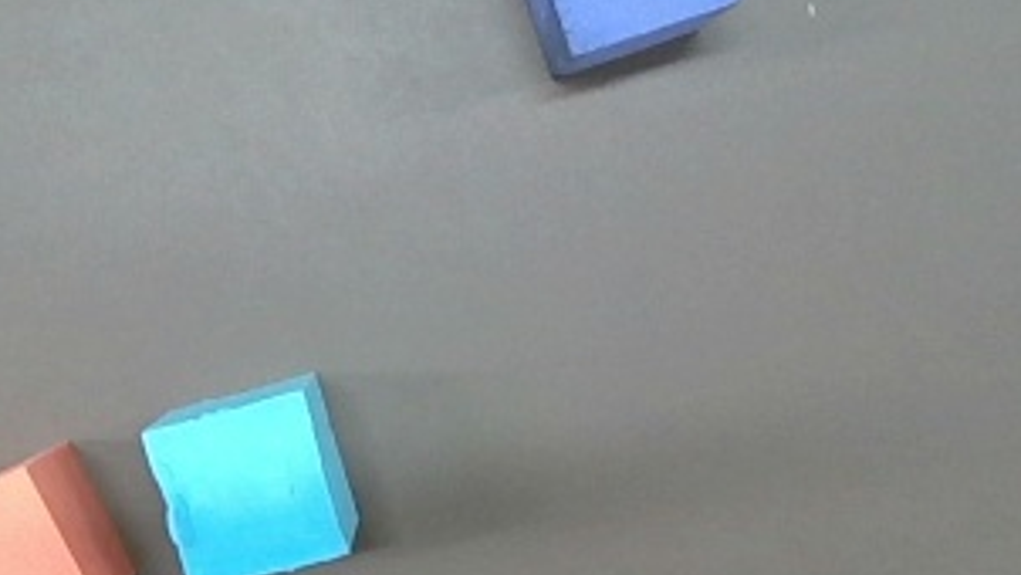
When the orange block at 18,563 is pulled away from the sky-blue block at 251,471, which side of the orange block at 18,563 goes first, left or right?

left

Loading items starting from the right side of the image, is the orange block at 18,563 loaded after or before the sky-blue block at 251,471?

after

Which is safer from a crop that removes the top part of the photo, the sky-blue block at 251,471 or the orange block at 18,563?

the orange block

